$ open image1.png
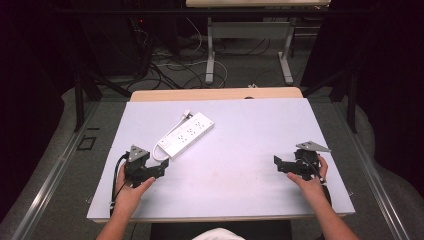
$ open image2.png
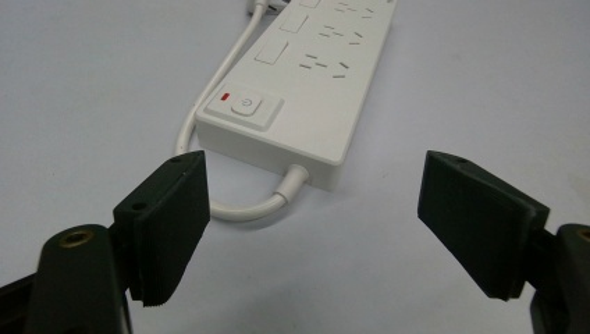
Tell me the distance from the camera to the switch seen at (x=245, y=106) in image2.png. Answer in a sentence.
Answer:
It's about 6.7 inches away.
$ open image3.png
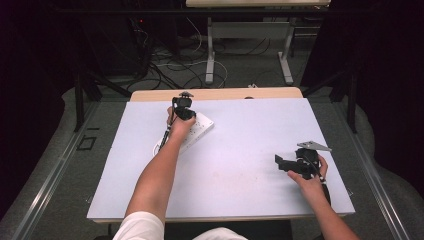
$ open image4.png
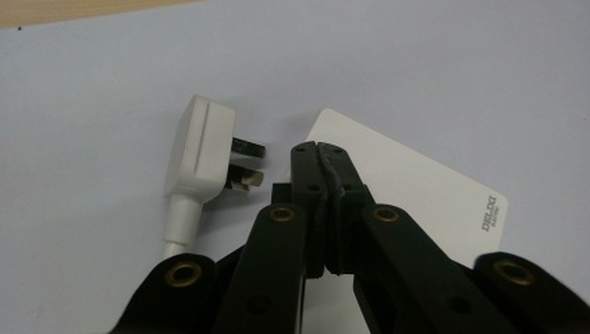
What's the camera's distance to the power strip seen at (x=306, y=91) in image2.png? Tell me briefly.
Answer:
Roughly 7.3 inches.
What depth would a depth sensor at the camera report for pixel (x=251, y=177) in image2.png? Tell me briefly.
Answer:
6.8 inches.
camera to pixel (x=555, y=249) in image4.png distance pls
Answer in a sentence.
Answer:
It's about 5.5 inches away.
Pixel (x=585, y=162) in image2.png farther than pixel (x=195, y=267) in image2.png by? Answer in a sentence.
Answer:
That's about 2.4 inches.
